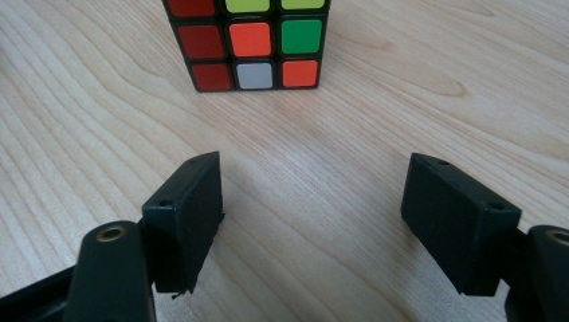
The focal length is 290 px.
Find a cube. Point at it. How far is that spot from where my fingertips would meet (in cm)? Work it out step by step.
Where the fingertips would meet: pixel (307, 177), depth ≈ 11.2 cm
Cube: pixel (251, 44), depth ≈ 10.9 cm
Ahead = object depth − fingertip depth = 10.9 − 11.2 = -0.3 cm
Right of the fingertips ≈ -2.1 cm
Down from the fingertips ≈ -5.0 cm
Straight-line distance = √(ahead² + right² + down²) = √((-0.3)² + (-2.1)² + (-5.0)²) = 5.4 cm
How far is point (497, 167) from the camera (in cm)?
11.3
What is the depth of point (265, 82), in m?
0.127
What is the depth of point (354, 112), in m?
0.127
